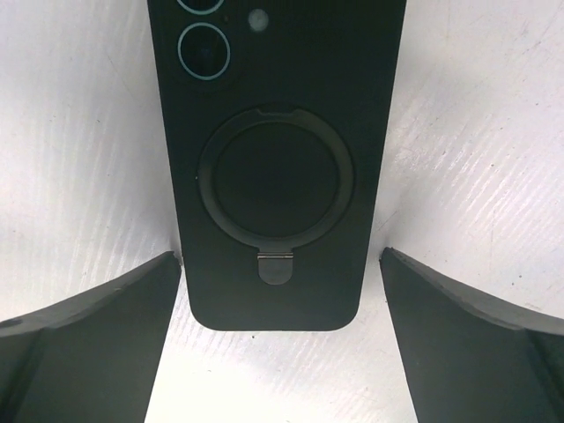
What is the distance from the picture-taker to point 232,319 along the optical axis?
0.509 feet

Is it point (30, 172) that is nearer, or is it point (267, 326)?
point (30, 172)

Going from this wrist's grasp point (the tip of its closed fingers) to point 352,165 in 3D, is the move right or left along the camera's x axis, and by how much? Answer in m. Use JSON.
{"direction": "right", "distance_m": 0.026}

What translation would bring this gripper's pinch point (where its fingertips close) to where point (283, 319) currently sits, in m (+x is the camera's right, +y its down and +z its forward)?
(0.002, 0.029, 0.007)

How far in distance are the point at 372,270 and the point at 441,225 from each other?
0.035 m

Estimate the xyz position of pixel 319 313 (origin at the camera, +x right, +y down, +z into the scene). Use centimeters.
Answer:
(1.6, 4.4, 15.5)

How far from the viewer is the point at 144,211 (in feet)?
0.449

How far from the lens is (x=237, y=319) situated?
0.155m

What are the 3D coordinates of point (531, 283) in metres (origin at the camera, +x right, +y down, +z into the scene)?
(0.118, 0.032, 0.161)

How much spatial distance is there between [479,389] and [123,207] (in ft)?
0.426

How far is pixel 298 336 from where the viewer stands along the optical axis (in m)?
0.173

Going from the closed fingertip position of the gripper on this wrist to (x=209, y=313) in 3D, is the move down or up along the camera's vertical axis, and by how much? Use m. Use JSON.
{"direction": "down", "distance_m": 0.026}

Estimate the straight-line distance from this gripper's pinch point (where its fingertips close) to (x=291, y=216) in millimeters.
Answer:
26

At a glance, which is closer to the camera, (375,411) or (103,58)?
(103,58)

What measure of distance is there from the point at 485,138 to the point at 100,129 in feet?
0.460

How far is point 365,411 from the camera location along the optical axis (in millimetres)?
205

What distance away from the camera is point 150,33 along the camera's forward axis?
0.107m

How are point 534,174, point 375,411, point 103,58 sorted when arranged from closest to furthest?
point 103,58
point 534,174
point 375,411

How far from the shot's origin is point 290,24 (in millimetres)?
100

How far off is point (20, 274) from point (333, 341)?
149mm

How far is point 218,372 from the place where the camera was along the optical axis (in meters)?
0.184

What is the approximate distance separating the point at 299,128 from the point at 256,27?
0.106ft

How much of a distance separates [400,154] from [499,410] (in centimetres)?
8.6

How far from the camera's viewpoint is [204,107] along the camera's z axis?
0.111 m

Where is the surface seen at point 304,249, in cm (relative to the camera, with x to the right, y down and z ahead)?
(0.9, 1.3, 13.8)

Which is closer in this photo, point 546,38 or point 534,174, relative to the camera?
point 546,38

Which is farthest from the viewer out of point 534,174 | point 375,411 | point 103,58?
point 375,411
